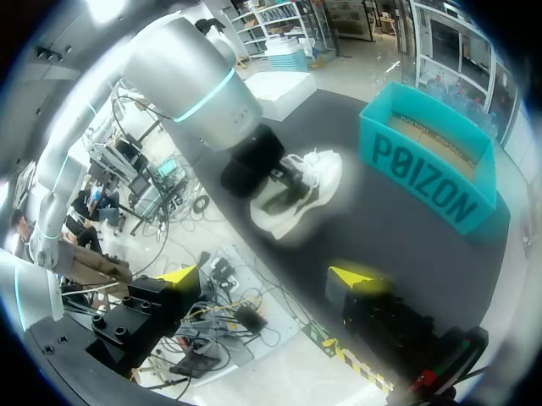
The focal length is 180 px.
In camera coordinates, the shoe at 313,183 has a depth of 15.6 inches.
The range from the camera to pixel 384,189 is 15.6 inches.
Looking at pixel 316,238 and pixel 177,117, the camera sits closer to pixel 177,117.
The depth at pixel 415,167 is 11.6 inches.
Measured from the camera, pixel 121,222 is 91.2 inches away.
The distance from the camera to pixel 232,262 comes out to 46.3 inches.
Pixel 196,234 lies at roughly 61.4 inches from the camera.
